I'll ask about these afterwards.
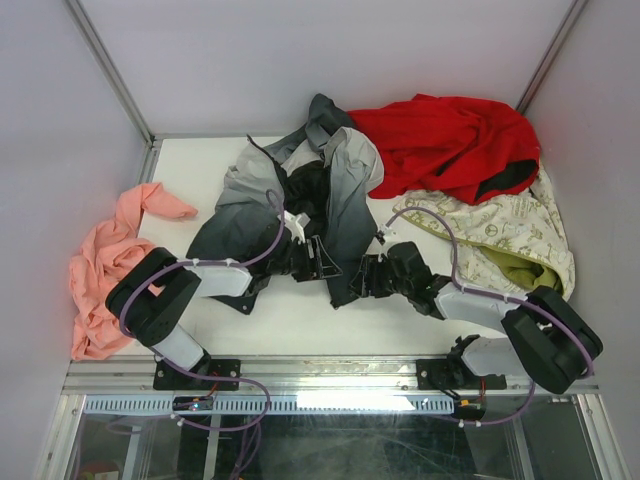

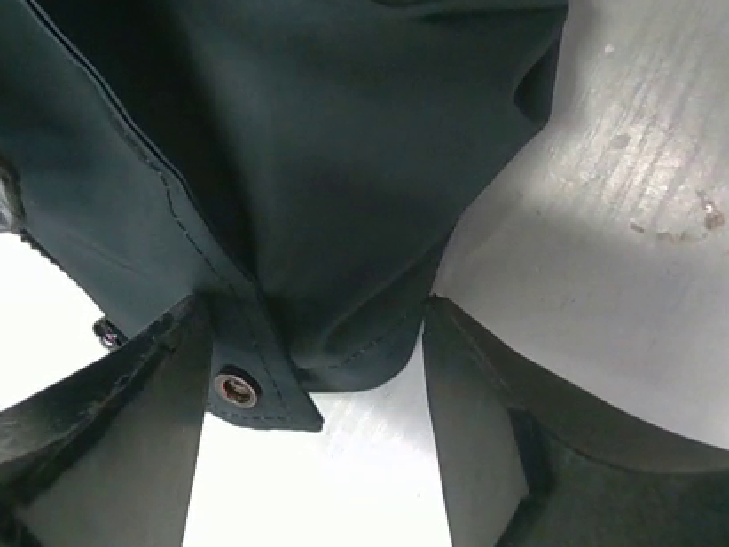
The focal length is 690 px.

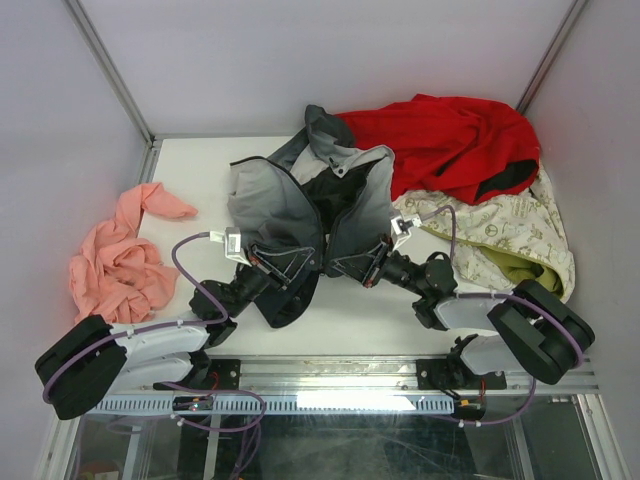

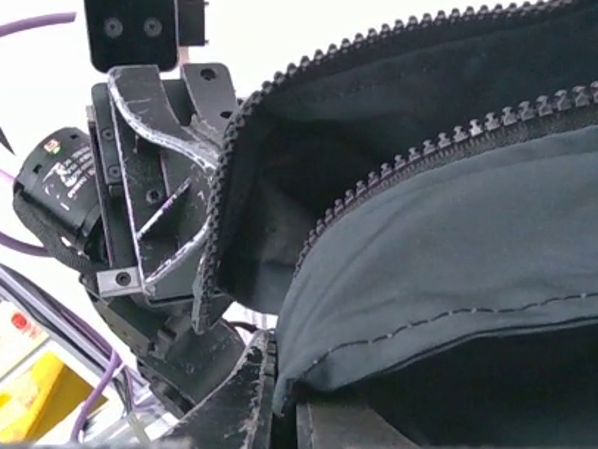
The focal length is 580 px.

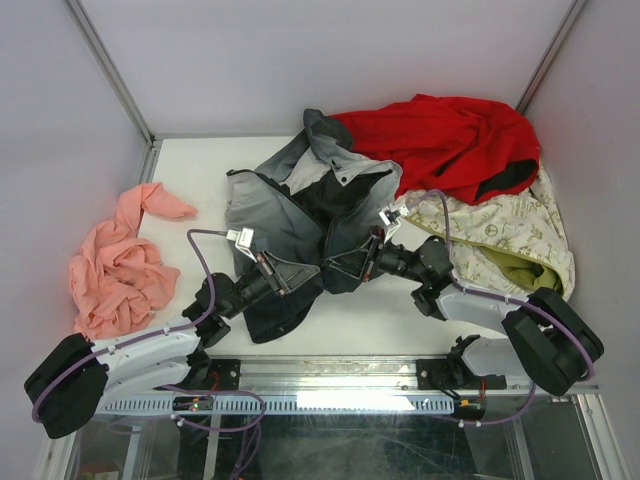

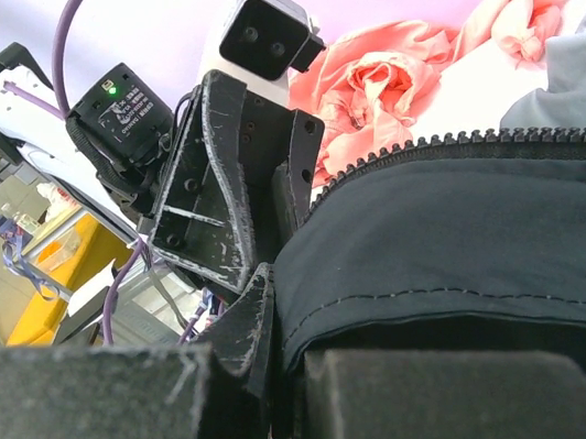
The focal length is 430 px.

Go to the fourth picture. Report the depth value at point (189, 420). 8.6 centimeters
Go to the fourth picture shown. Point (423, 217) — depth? 11.4 centimeters
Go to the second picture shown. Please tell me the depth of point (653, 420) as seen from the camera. 13.7 centimeters
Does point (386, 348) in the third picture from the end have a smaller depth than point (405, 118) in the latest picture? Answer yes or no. yes
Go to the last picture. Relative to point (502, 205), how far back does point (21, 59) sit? 33.8 centimeters
